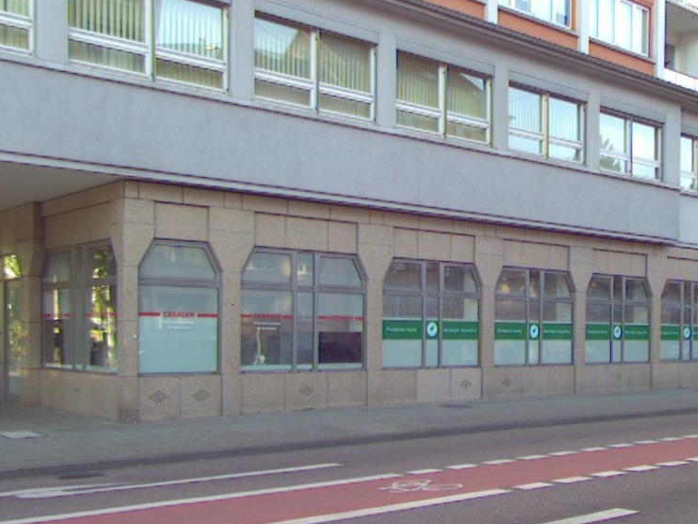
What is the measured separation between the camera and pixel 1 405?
18.2 m

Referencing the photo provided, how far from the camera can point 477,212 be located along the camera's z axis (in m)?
20.6

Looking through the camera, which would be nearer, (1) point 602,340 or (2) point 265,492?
(2) point 265,492

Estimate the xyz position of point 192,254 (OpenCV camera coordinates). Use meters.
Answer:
(-2.78, -0.10, 16.78)

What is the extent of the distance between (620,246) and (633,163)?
2110 mm

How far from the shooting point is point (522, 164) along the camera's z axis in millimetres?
21548

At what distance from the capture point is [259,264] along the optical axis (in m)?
17.6

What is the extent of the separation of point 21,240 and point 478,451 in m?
11.0

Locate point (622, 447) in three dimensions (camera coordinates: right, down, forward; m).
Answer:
(3.94, 2.56, 12.97)

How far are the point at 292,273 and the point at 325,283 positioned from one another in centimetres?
82

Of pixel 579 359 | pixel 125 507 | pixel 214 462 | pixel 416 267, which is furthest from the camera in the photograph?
pixel 579 359

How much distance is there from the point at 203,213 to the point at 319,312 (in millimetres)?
3071

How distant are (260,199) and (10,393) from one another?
710cm

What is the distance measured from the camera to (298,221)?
18135mm

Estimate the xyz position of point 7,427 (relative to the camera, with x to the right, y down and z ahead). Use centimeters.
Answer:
(-529, 247, 1456)

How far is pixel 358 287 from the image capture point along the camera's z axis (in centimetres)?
1900

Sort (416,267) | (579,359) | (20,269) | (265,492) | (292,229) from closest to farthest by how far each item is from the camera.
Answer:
(265,492) < (292,229) < (20,269) < (416,267) < (579,359)

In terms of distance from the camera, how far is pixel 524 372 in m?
21.9

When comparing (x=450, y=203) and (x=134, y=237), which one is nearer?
(x=134, y=237)

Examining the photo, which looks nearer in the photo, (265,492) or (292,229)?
(265,492)

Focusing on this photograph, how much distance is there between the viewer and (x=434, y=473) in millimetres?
10612

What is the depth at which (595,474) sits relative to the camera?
33.7 ft

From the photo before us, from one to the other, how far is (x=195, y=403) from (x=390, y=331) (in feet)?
15.6
